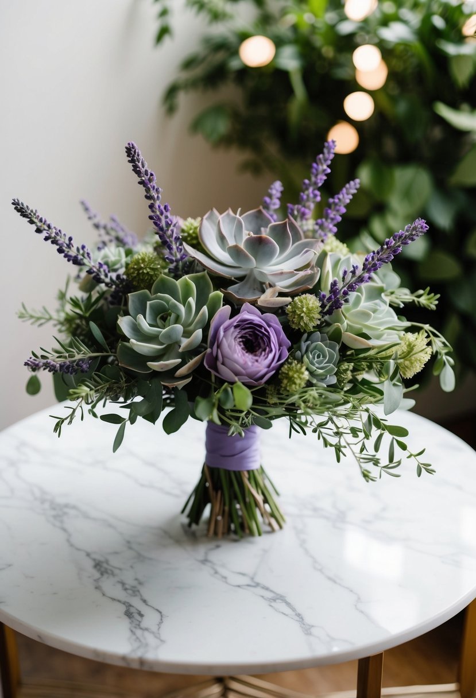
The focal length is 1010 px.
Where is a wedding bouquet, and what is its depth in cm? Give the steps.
Location: (239, 336)
Endpoints: (23, 309), (452, 375)
Span in pixels = √((452 - 23)² + (375 - 309)²) = 434 px
True span ≈ 36.1 cm
Distance from the camera = focal length · true span / span in pixels = 1010 · 36.1 / 434 = 84.0 cm
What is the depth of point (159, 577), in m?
0.899
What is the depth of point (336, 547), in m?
0.941
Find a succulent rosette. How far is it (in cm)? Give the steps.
Location: (256, 255)
Endpoints: (199, 235), (317, 277)
Span in pixels = √((317 - 199)² + (277 - 235)²) = 125 px
True span ≈ 10.4 cm
Distance from the camera = focal length · true span / span in pixels = 1010 · 10.4 / 125 = 84.0 cm
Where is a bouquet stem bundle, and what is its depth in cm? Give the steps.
Location: (235, 501)
Endpoints: (189, 497), (279, 508)
Span in pixels = √((279 - 189)² + (508 - 497)²) = 91 px
True span ≈ 8.6 cm
Distance from the camera = focal length · true span / span in pixels = 1010 · 8.6 / 91 = 95.5 cm
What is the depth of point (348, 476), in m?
1.063
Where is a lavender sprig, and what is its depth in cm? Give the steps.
Location: (158, 210)
Endpoints: (131, 142), (180, 271)
Span in pixels = √((180 - 131)² + (271 - 142)²) = 138 px
True span ≈ 11.2 cm
Distance from the camera = focal length · true span / span in pixels = 1010 · 11.2 / 138 = 82.0 cm
